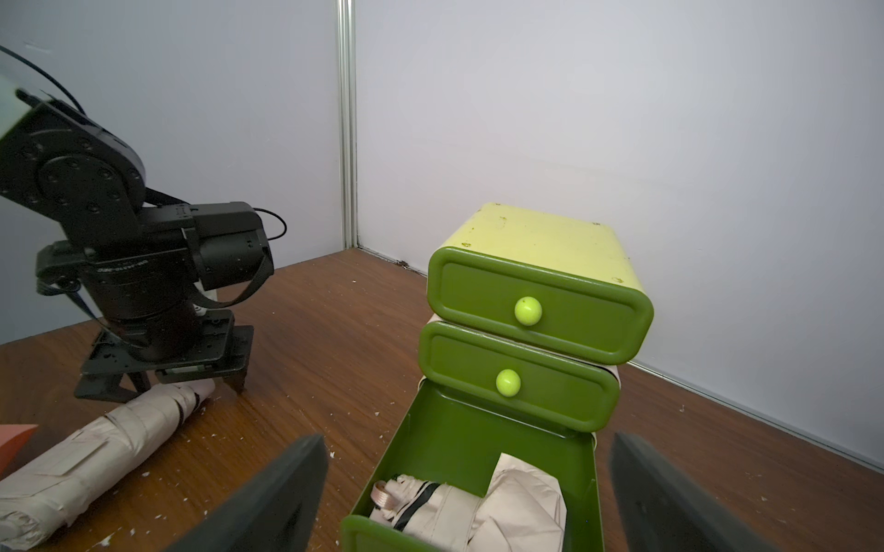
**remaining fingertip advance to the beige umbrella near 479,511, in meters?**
around 0.082 meters

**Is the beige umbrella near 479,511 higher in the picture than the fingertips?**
no

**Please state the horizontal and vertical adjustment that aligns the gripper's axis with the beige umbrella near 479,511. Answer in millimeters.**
right: 23 millimeters; down: 181 millimeters

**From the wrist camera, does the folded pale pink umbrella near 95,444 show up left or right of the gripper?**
left

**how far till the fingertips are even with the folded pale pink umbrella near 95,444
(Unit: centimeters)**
around 12.0 centimeters

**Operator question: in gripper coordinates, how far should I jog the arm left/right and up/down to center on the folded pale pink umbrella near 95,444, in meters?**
left: 0.318 meters; down: 0.161 meters

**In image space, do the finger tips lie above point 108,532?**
yes

